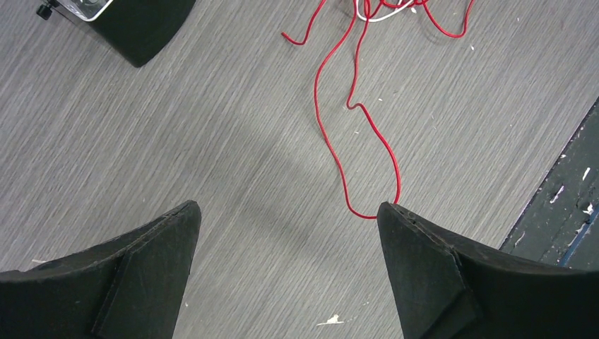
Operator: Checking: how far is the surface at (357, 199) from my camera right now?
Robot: about 26.5 centimetres
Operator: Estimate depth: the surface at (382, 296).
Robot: about 27.4 centimetres
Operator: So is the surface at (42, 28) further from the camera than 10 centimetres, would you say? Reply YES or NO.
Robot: YES
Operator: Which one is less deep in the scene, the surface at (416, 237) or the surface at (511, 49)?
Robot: the surface at (416, 237)
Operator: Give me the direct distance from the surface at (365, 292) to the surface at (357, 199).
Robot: about 8.5 centimetres
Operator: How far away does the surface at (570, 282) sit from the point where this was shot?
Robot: about 4.7 centimetres
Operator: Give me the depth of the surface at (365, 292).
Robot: about 27.2 centimetres
